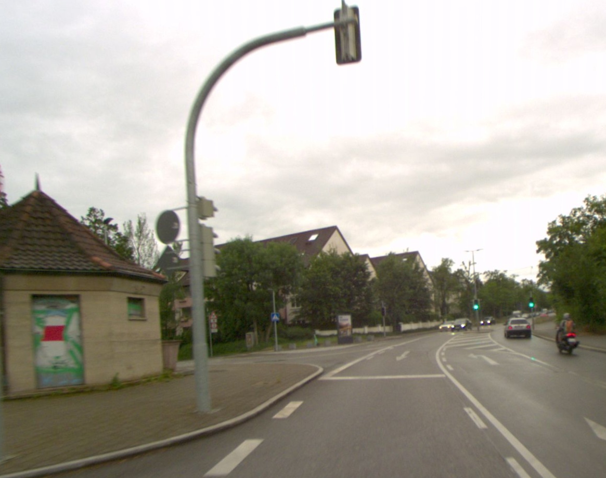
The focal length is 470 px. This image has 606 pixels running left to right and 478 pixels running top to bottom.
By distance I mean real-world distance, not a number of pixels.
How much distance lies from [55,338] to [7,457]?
189 inches

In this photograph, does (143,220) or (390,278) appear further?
(143,220)

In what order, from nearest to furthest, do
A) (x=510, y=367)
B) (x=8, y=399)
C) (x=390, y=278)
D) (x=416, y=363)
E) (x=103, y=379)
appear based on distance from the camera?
(x=8, y=399) < (x=103, y=379) < (x=510, y=367) < (x=416, y=363) < (x=390, y=278)

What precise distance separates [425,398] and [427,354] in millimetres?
12145

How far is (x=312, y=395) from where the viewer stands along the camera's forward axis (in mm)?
10540

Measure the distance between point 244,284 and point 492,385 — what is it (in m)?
36.6

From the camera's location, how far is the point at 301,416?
835 centimetres

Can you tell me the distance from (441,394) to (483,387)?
1.34 meters

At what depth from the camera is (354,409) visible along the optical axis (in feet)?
28.0

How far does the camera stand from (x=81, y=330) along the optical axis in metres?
11.1

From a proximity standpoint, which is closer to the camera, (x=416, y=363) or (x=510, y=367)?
(x=510, y=367)

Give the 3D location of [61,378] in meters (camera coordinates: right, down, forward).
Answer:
(-5.01, 3.05, 10.90)

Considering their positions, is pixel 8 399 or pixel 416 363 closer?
pixel 8 399

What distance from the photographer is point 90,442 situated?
693cm

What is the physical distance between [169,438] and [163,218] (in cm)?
377

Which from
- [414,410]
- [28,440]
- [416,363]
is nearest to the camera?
[28,440]

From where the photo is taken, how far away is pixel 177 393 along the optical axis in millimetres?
11038

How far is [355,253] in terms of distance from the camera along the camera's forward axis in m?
63.2

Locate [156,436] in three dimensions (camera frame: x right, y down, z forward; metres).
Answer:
(-2.11, 2.92, 7.13)

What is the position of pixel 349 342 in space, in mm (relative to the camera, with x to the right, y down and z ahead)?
(4093, 8650, 38967)

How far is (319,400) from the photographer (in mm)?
9859

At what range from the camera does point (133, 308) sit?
41.3 feet

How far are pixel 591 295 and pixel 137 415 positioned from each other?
30.9m
